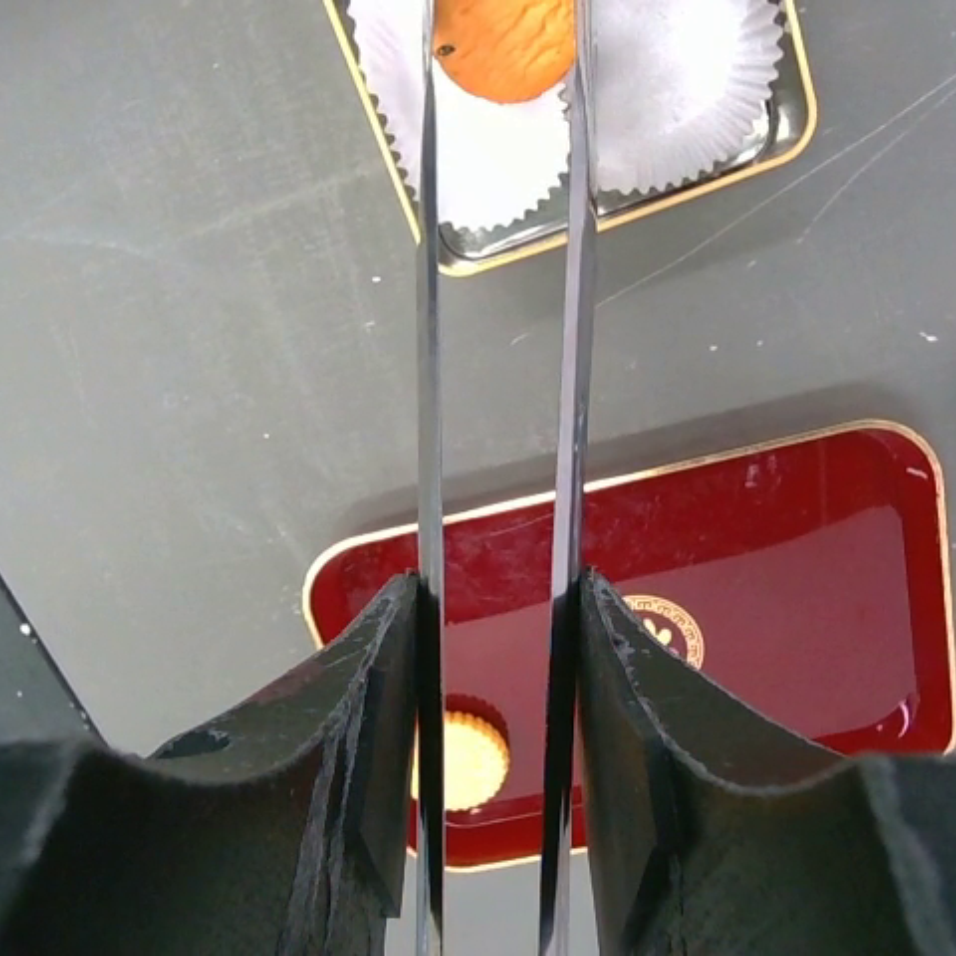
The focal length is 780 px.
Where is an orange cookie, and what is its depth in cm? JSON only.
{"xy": [506, 50], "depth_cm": 20.5}
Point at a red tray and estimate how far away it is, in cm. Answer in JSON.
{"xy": [785, 558], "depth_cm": 30.7}
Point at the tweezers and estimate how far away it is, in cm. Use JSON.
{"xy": [564, 608], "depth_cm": 13.3}
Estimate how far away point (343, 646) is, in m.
0.10
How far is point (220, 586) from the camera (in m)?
0.32
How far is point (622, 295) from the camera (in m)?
0.27
